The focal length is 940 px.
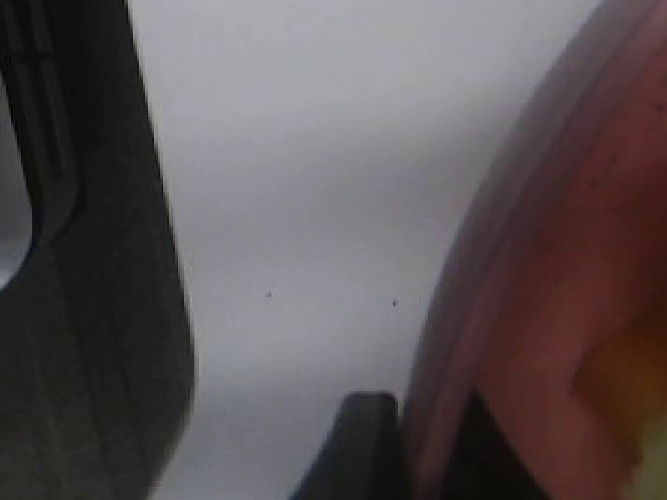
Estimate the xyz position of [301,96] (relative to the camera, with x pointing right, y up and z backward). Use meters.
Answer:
(-0.008, 0.037, -0.223)

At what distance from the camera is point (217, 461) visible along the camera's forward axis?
25.0 cm

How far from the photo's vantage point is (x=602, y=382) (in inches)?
4.79

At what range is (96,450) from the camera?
1.15 meters

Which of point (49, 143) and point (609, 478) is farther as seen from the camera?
point (49, 143)

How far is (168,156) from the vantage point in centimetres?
22.7

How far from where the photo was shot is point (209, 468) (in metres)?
0.25

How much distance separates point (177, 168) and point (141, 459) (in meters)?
0.99

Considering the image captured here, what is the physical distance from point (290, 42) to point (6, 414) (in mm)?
1016

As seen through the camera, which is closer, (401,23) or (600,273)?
(600,273)

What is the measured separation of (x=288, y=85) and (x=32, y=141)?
1.666ft

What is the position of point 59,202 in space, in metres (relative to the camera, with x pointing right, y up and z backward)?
(-0.210, 0.037, -0.741)

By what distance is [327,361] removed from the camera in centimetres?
24.3

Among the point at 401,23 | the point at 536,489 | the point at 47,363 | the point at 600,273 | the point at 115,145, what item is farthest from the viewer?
the point at 47,363

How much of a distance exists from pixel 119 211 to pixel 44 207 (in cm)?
34.5

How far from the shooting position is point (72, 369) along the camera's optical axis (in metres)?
1.11

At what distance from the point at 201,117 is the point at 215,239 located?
0.03 metres

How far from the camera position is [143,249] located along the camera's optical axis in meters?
1.06

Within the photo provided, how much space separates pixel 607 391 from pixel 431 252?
11.5 centimetres

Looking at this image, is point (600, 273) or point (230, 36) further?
point (230, 36)

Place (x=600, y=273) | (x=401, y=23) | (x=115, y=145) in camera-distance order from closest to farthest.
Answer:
(x=600, y=273)
(x=401, y=23)
(x=115, y=145)

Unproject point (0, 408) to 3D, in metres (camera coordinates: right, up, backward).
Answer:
(-0.382, -0.183, -1.133)

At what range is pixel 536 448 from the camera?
0.12 meters
